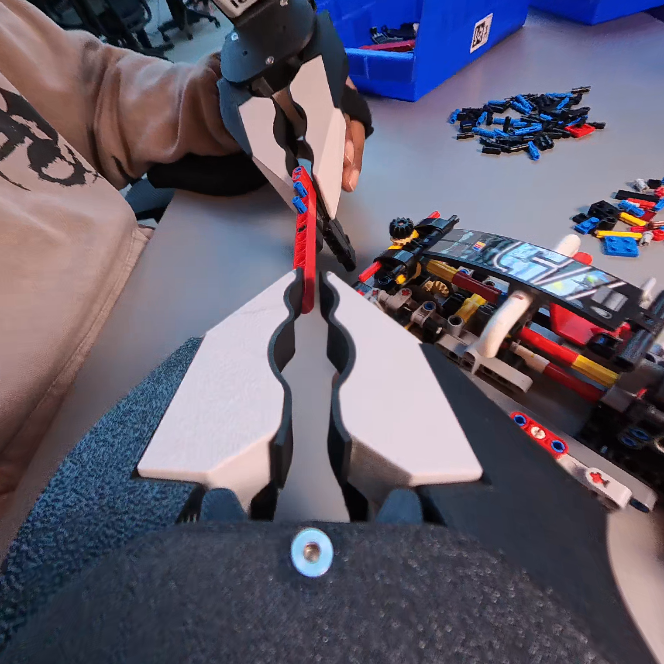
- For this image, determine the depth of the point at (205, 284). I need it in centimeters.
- 27.4cm.
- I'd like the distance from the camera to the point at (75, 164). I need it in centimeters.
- 29.7cm.
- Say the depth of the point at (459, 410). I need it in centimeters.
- 7.9cm.
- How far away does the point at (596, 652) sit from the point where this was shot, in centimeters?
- 4.6cm.
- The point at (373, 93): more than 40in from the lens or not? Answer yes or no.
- No.
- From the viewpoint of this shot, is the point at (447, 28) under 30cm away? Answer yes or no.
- No.
